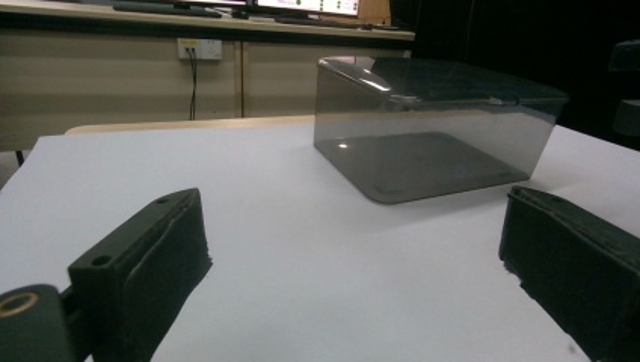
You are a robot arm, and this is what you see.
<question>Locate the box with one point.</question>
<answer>430,128</answer>
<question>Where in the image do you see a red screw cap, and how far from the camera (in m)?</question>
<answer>I don't see the red screw cap anywhere in the frame.</answer>
